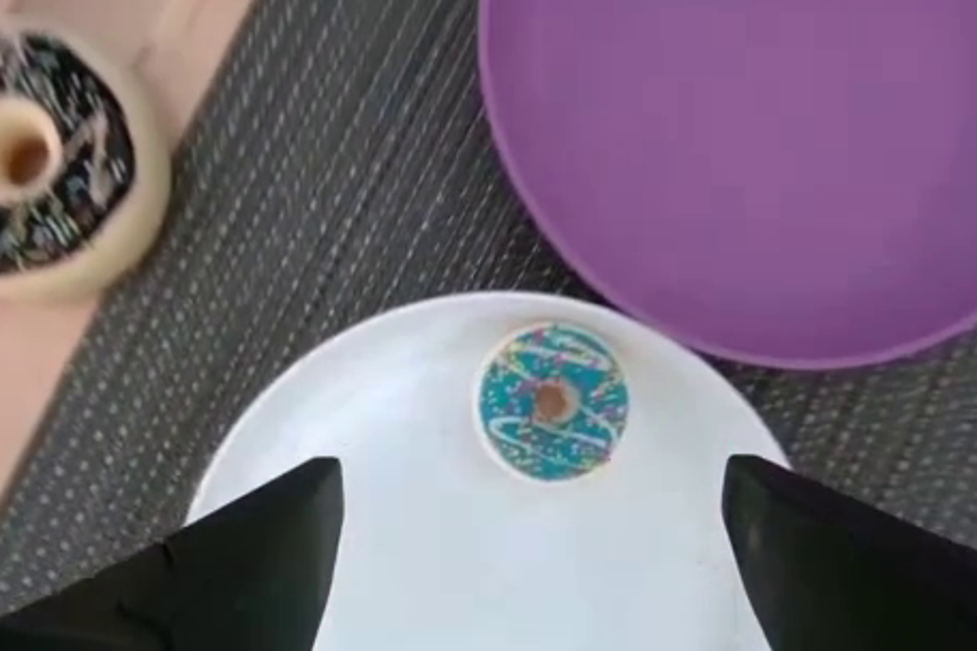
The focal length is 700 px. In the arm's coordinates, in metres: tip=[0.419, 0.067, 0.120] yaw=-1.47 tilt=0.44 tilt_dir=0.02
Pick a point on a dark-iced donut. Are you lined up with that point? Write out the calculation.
Dark-iced donut: pixel (1, 155)
Spot straight below the gripper: (498, 464)
Error right in the image ≈ -0.148 m
Error up in the image ≈ 0.090 m
Image right, in the arm's axes = (cos(yaw), sin(yaw)) = (cos(-1.47), sin(-1.47)) = (0.101, -0.995)
Image up, in the arm's axes = (-sin(yaw), cos(yaw)) = (0.995, 0.101)
Move = error right * image right + error up * image up = -0.148 * (0.101, -0.995) + 0.090 * (0.995, 0.101) = (0.075, 0.156) m
New position = tip + move = (0.419, 0.067) + (0.075, 0.156) = (0.494, 0.223) m
Length of the move = sqrt(0.075^2 + 0.156^2) = 0.173 m
Lined up (within 0.02 m)? 0.173 >= 0.02, so no
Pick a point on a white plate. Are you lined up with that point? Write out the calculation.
White plate: pixel (427, 619)
Spot straight below the gripper: (498, 464)
Error right in the image ≈ -0.022 m
Error up in the image ≈ -0.051 m
Image right, in the arm's axes = (cos(yaw), sin(yaw)) = (cos(-1.47), sin(-1.47)) = (0.101, -0.995)
Image up, in the arm's axes = (-sin(yaw), cos(yaw)) = (0.995, 0.101)
Move = error right * image right + error up * image up = -0.022 * (0.101, -0.995) + (-0.051) * (0.995, 0.101) = (-0.053, 0.017) m
New position = tip + move = (0.419, 0.067) + (-0.053, 0.017) = (0.366, 0.084) m
Length of the move = sqrt((-0.053)^2 + 0.017^2) = 0.056 m
Lined up (within 0.02 m)? 0.056 >= 0.02, so no
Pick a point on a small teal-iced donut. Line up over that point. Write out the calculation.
Small teal-iced donut: pixel (551, 399)
Spot straight below the gripper: (498, 464)
Error right in the image ≈ 0.016 m
Error up in the image ≈ 0.019 m
Image right, in the arm's axes = (cos(yaw), sin(yaw)) = (cos(-1.47), sin(-1.47)) = (0.101, -0.995)
Image up, in the arm's axes = (-sin(yaw), cos(yaw)) = (0.995, 0.101)
Move = error right * image right + error up * image up = 0.016 * (0.101, -0.995) + 0.019 * (0.995, 0.101) = (0.021, -0.014) m
New position = tip + move = (0.419, 0.067) + (0.021, -0.014) = (0.440, 0.053) m
Length of the move = sqrt(0.021^2 + (-0.014)^2) = 0.025 m
Lined up to begin with (within 0.02 m)? 0.025 >= 0.02, so no
